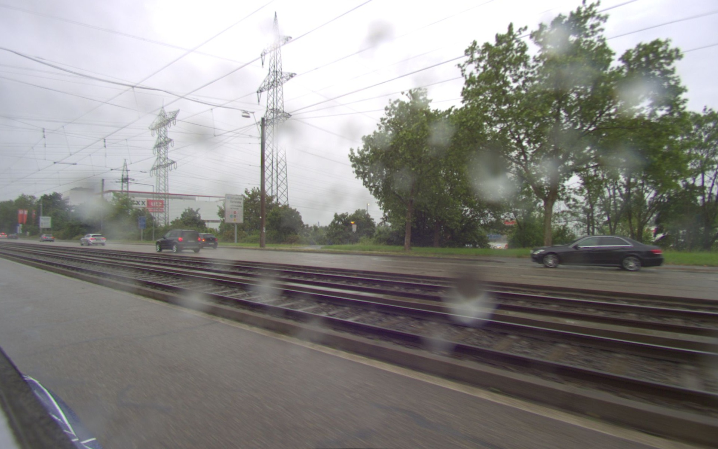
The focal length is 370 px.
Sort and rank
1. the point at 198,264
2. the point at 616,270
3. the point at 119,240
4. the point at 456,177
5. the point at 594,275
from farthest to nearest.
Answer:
the point at 119,240
the point at 456,177
the point at 198,264
the point at 616,270
the point at 594,275

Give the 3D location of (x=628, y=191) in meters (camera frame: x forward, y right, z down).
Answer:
(44.54, 32.86, -3.68)

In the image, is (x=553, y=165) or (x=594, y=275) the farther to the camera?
(x=553, y=165)

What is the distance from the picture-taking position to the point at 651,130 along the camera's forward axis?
20.0 m

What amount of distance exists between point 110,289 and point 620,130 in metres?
28.3

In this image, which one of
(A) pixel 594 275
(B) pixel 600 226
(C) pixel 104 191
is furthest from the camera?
(C) pixel 104 191

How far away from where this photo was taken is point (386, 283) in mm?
10870

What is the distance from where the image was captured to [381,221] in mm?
46614

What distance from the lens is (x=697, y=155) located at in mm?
17948

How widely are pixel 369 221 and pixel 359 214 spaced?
2285mm

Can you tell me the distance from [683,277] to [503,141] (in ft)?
38.8

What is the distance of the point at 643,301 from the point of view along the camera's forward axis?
7672 mm

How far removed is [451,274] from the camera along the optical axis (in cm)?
1297

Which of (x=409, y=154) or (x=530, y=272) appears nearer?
(x=530, y=272)

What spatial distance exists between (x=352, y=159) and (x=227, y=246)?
2073cm

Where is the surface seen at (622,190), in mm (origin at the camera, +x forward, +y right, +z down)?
(46171, 33243, -3962)

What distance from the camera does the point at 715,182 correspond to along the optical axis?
40.5m

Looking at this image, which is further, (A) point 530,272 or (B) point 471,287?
(A) point 530,272

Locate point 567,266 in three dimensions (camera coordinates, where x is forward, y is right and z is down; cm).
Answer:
(1595, 913, 178)

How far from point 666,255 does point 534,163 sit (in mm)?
10652

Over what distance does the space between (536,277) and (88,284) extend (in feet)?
44.3

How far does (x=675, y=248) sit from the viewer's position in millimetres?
14439

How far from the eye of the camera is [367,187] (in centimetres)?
2905
